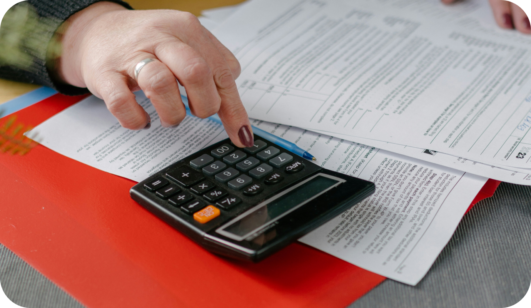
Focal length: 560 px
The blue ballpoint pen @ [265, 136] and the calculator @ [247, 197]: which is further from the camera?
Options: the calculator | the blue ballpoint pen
the blue ballpoint pen

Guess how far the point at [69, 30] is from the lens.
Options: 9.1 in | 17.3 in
17.3 in

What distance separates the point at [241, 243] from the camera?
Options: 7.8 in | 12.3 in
12.3 in

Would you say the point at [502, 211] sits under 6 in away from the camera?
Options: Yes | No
No

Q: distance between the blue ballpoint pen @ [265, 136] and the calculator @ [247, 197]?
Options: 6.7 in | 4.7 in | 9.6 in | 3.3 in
3.3 in

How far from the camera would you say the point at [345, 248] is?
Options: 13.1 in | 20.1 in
13.1 in

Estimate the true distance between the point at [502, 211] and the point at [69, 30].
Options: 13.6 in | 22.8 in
13.6 in

